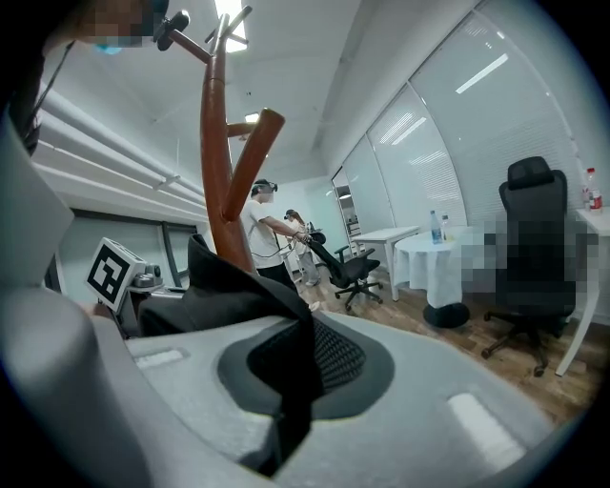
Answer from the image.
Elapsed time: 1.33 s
[request] How far from the camera would you say the pole at (217, 163) is? Measure in feet.
[reply] 0.4 ft.
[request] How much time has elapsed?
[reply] The elapsed time is 1.33 s.
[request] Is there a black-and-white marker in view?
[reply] Yes, there is a black-and-white marker on a box at the left.
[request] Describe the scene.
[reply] A fisheye view shows a bright office-like room with a wood-look floor, black office chairs and white tables along glass partitions. A brown wooden stand with branching pegs rises in the foreground near some black fabric. Two people stand further back, near an office chair.
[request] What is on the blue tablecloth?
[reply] The tablecloth is white; bottles are on it.
